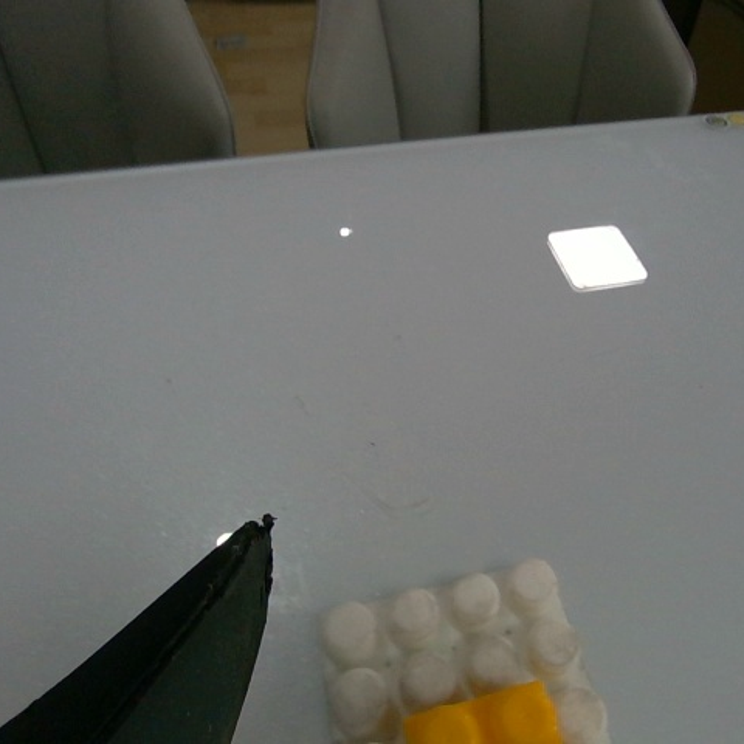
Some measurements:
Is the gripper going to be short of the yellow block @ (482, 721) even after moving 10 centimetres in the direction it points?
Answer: No.
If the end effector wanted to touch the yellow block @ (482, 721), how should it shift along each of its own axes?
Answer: Right 0.3 centimetres, then down 17.5 centimetres, then forward 7.0 centimetres.
